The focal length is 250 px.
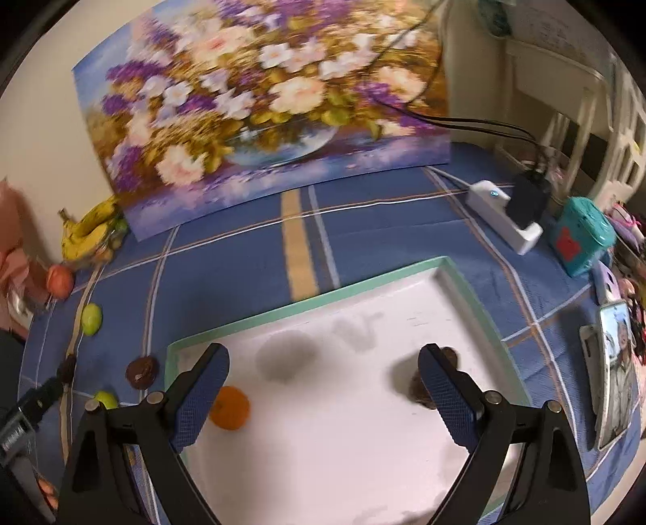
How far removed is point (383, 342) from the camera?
0.21 meters

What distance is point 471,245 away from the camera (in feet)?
0.83

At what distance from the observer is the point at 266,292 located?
252 mm

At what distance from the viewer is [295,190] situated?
0.36 metres

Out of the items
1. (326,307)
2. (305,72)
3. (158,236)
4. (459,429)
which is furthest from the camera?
(158,236)

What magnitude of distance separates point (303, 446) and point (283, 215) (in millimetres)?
273

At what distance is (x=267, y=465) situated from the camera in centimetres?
15.6

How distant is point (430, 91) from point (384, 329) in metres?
0.35

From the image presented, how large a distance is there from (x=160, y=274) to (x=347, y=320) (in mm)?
268

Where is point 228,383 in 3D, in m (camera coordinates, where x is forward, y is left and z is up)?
(0.203, 0.087, -0.098)

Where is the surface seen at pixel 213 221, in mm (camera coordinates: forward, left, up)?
(348, 166, 85)

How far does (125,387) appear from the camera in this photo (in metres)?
0.21

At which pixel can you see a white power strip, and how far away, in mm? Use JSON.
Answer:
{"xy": [505, 218], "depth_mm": 240}

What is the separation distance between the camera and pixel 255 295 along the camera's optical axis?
252mm

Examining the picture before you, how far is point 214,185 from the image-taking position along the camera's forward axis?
0.33m

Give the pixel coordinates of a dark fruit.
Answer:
[424,390]

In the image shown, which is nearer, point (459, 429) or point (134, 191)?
point (459, 429)

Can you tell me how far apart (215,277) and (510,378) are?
1.057 feet

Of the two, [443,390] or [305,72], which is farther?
[305,72]

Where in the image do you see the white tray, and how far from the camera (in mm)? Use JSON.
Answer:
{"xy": [343, 444], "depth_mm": 162}
